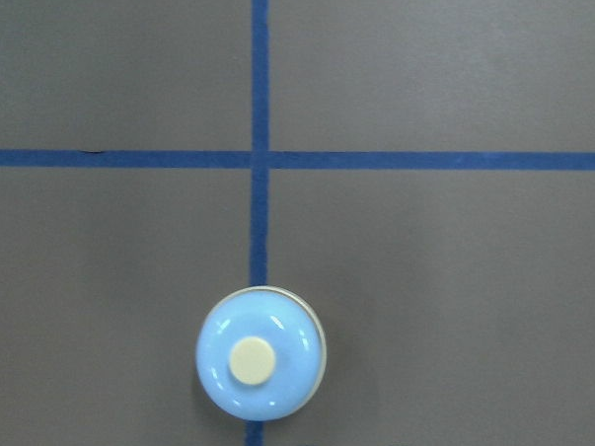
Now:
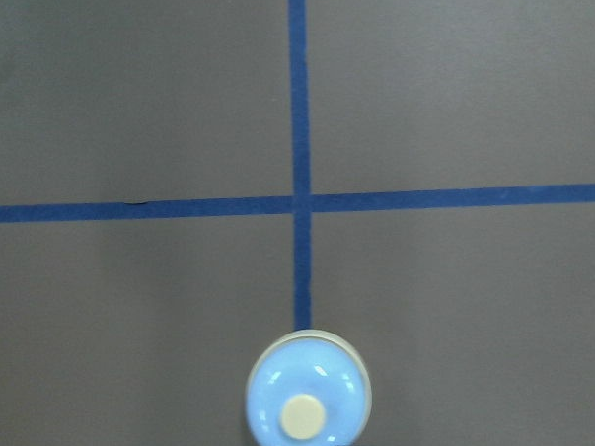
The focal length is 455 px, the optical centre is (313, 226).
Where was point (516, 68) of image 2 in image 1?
[544, 31]
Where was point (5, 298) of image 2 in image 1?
out of view
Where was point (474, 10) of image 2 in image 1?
out of view
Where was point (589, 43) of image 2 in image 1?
out of view
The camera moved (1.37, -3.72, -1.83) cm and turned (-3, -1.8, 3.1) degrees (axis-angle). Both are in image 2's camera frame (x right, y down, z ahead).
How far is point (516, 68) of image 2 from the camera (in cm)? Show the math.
Match in image 1: (544, 31)
Lens distortion: small
Corrected for the turn = (544, 31) rotated by (3, 1.8, -3.1) degrees = (556, -15)
Shift in y = -15 − 68 = -83 px
Pixels from centre = -15 − 226 = -241 px
Depth = (focal length × move down − pixels from centre × move ahead) ÷ shift = (455 × (-3.72) − (-241) × (-1.83)) ÷ (-83) = (-1692.6 − 441.03) ÷ (-83) = -2133.63 ÷ (-83) = 25.7 cm
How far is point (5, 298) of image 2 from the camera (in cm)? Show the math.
Match in image 1: out of view, so can't triangulate
Depth by eye ≈ 27.2 cm
